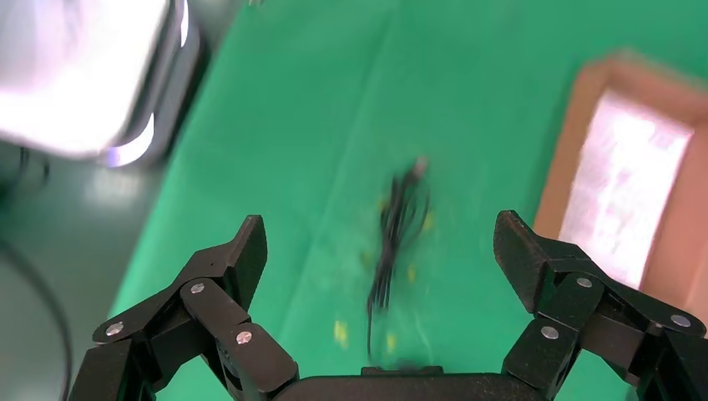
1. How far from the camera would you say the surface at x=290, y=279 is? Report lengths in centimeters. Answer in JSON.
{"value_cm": 38.1}
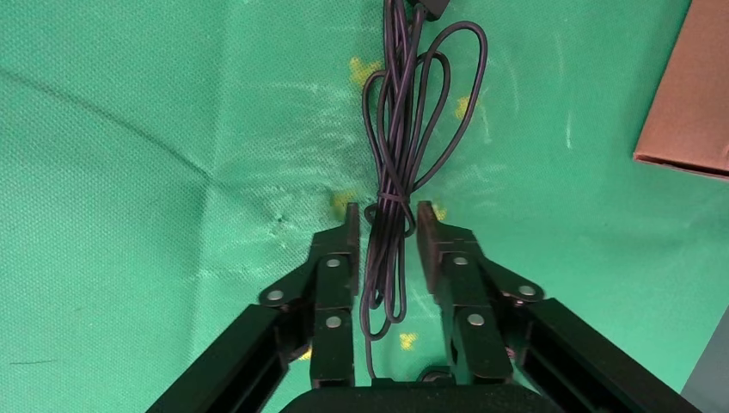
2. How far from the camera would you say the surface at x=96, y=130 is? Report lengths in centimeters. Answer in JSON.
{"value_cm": 14.0}
